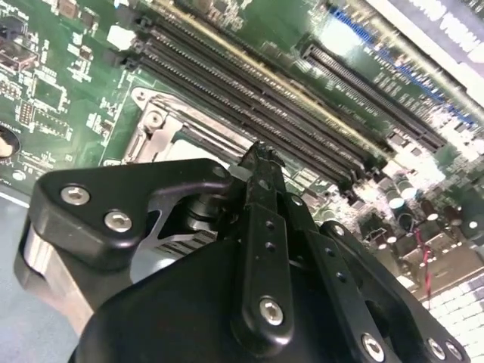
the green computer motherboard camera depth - 170 mm
